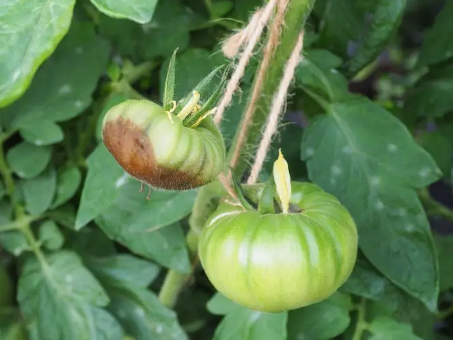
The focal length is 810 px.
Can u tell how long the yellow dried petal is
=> 28 mm
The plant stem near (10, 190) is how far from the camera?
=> 532 mm
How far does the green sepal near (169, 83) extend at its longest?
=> 25 mm
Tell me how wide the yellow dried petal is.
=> 7 mm
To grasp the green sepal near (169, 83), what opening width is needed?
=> 4 mm
